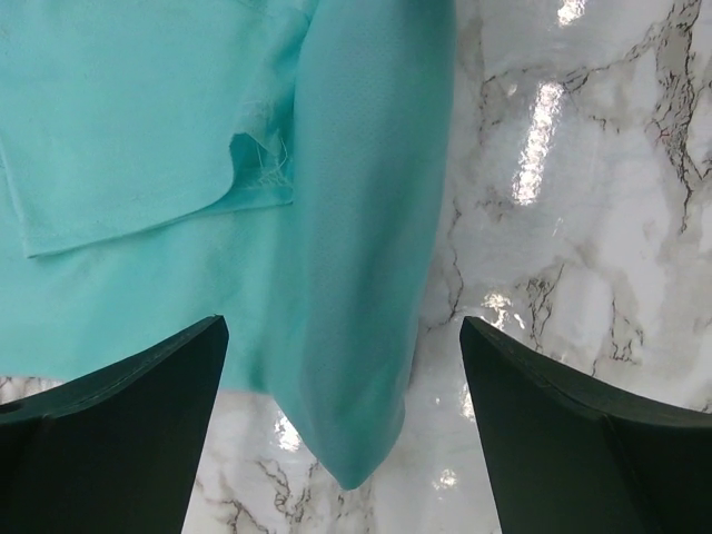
The depth of the spot at pixel x=106, y=435 is 8.0 centimeters.
Measured from the camera, the farther of the spot at pixel x=175, y=385 and the spot at pixel x=691, y=197 is the spot at pixel x=691, y=197.
The spot at pixel x=670, y=29 appears at a camera distance of 18.2 centimeters.
The scene depth at the spot at pixel x=258, y=423 is 20.7 centimeters.
A string stretched from the spot at pixel x=691, y=197 to the spot at pixel x=175, y=385 would measure 21.5 centimeters.
The distance from the spot at pixel x=670, y=29 to the spot at pixel x=258, y=423 is 25.1 centimeters.
The spot at pixel x=286, y=298 lies at roughly 19.0 centimeters from the camera.
